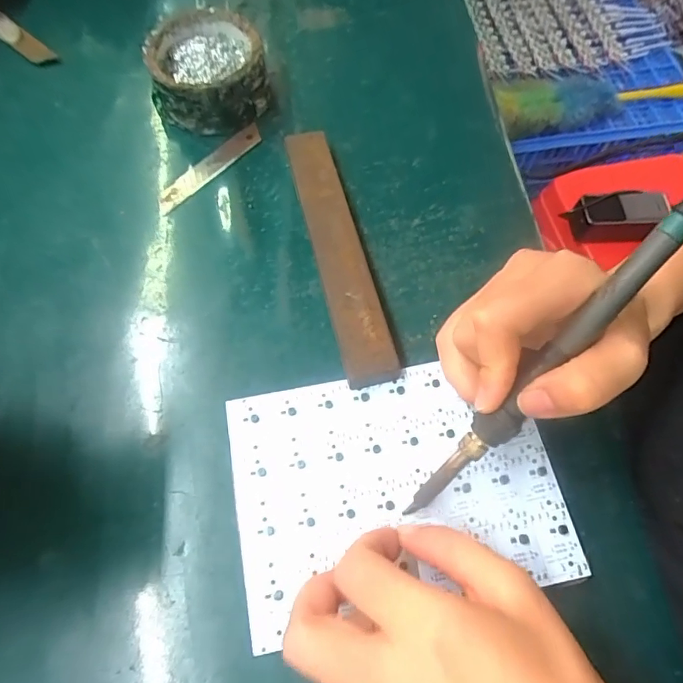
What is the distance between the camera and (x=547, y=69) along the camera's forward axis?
0.882 meters

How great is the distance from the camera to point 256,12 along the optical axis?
0.429 m

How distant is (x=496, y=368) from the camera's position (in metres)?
0.208

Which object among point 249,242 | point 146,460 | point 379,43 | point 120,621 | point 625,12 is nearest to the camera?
point 120,621

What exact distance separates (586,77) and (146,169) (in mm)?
822

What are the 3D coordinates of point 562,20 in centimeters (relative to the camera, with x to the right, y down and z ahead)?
(42.6, -61.8, 93.9)

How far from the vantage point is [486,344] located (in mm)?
206

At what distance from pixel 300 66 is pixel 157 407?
0.301 m

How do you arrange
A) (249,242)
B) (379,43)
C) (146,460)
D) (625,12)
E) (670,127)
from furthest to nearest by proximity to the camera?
1. (625,12)
2. (670,127)
3. (379,43)
4. (249,242)
5. (146,460)

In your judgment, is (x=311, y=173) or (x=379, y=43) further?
(x=379, y=43)

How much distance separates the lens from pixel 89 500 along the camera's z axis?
263 millimetres

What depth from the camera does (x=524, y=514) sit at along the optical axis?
0.250 metres

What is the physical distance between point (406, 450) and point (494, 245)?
15.9 centimetres

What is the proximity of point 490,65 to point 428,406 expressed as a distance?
33.01 inches

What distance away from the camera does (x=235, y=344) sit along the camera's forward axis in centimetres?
30.2

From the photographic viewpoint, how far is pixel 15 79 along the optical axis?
1.274ft

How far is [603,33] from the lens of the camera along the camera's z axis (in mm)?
934

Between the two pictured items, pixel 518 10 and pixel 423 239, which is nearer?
pixel 423 239

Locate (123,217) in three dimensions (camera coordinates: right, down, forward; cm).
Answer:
(-15.3, -8.7, 34.5)

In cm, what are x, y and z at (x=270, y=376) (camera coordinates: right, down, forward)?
(-4.3, 2.1, 29.2)

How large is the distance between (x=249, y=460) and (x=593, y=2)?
116.7 centimetres

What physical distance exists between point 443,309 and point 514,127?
631 mm
